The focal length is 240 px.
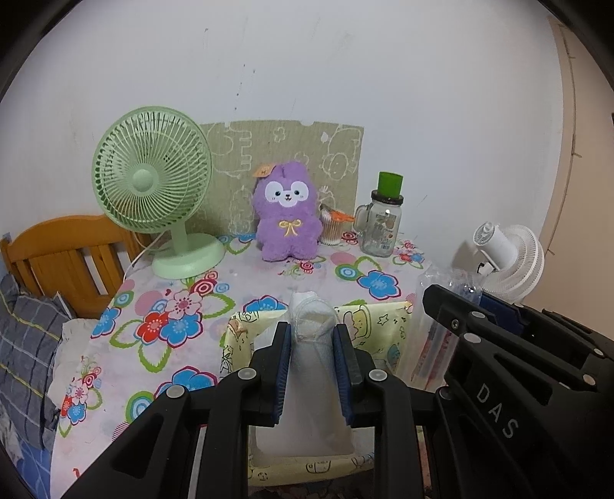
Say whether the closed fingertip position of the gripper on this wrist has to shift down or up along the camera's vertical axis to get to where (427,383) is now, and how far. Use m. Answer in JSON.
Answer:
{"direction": "down", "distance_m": 0.048}

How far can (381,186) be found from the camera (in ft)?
1.51

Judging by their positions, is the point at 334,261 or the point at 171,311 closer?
the point at 171,311

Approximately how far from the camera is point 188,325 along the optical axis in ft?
1.08

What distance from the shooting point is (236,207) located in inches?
22.03

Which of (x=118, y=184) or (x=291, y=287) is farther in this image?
(x=291, y=287)

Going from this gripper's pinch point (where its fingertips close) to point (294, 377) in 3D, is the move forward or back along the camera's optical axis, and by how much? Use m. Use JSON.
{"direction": "back", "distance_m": 0.022}

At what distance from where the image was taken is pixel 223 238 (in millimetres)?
571

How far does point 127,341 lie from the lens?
0.919 feet

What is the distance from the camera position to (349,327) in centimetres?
24.9

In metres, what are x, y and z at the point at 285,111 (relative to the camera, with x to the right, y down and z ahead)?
(-0.054, -0.358, 0.450)

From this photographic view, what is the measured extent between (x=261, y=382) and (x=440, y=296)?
0.10m

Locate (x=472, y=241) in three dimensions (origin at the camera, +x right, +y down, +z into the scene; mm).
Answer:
(633, -105, 751)

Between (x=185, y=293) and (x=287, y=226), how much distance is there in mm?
236

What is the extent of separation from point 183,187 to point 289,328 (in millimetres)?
312

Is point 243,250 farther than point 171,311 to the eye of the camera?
Yes

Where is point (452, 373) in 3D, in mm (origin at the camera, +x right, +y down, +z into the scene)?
(50, 37, 66)

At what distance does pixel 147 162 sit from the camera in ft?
0.86

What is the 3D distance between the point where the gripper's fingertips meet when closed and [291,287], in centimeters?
29.8

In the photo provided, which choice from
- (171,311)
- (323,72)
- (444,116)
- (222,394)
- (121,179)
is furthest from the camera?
(444,116)

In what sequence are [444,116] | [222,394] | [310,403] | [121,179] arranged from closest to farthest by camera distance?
[222,394]
[310,403]
[121,179]
[444,116]

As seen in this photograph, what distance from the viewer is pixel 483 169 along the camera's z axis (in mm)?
593

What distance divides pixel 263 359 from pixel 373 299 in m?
0.34

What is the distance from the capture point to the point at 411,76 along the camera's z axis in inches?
16.50

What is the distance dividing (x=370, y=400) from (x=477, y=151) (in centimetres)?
83.2

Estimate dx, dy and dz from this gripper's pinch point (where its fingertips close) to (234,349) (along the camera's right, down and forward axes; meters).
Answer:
(-0.068, 0.039, 0.069)

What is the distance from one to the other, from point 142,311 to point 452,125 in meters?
0.88
